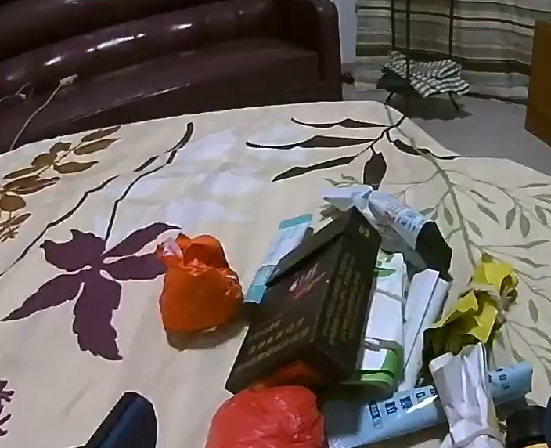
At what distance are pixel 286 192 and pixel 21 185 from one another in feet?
0.971

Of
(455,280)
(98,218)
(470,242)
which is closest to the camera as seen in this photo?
(455,280)

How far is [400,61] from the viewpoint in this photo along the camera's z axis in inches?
79.86

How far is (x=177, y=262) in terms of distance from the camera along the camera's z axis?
236mm

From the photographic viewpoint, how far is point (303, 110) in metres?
0.540

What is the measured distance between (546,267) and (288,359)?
0.545 ft

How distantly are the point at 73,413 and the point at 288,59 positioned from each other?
1.754 m

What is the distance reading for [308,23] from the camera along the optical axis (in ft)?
6.061

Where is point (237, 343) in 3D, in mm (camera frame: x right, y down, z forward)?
(-19, 58, 230)

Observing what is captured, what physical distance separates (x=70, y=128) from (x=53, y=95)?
0.919ft

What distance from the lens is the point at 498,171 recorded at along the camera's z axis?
342mm

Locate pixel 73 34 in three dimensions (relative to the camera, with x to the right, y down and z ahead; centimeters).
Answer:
(-93.5, -85.9, 193.2)

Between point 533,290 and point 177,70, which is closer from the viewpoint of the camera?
point 533,290

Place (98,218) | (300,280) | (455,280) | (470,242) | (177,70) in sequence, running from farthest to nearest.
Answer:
(177,70)
(98,218)
(470,242)
(455,280)
(300,280)

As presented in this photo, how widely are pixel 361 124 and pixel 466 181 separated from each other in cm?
17.5

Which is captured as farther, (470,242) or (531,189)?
(531,189)

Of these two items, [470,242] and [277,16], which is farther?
[277,16]

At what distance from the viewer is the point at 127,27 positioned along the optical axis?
198.9cm

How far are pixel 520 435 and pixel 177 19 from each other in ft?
7.257

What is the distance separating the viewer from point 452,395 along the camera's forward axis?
156 millimetres

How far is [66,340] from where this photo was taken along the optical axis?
0.244 metres

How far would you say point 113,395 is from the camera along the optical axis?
210mm

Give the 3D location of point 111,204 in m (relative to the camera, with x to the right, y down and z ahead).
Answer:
(-0.131, -0.017, 0.367)
